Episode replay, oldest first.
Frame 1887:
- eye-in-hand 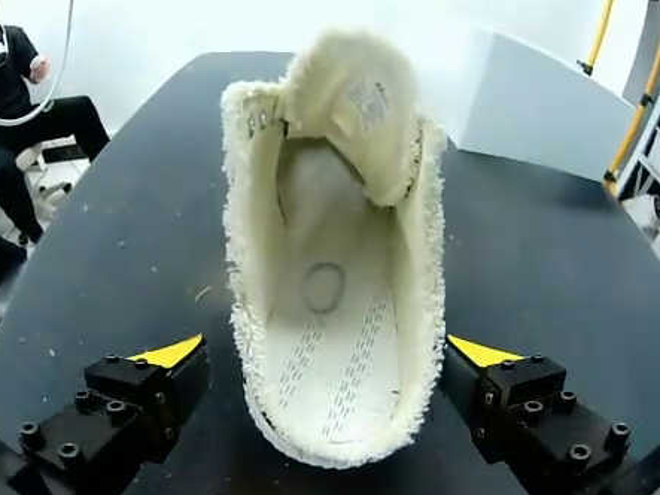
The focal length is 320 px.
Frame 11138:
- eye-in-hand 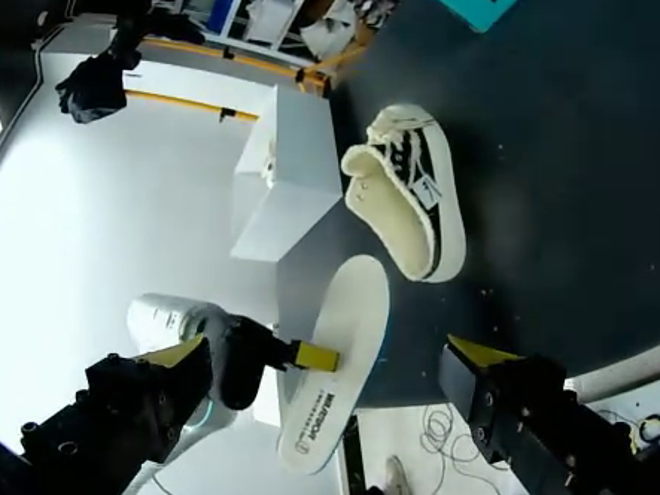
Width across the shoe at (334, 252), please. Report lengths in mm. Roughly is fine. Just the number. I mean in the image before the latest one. 78
